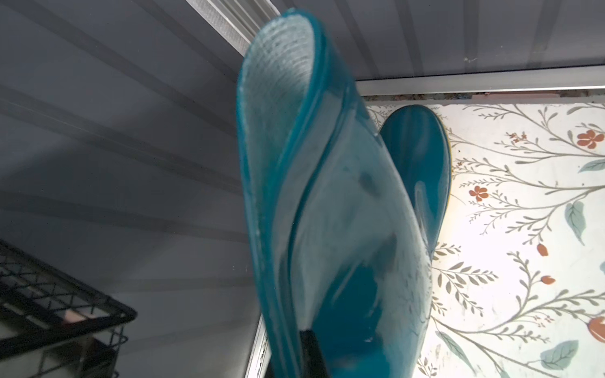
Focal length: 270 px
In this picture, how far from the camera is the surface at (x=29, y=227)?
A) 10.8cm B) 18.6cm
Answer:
B
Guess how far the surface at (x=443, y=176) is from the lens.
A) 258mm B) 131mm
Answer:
A
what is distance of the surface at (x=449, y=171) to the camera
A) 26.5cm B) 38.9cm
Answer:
A
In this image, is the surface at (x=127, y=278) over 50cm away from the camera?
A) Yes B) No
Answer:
B
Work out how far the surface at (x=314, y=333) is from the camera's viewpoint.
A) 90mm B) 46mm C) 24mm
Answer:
A
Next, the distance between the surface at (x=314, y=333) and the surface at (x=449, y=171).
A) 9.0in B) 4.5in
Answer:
A
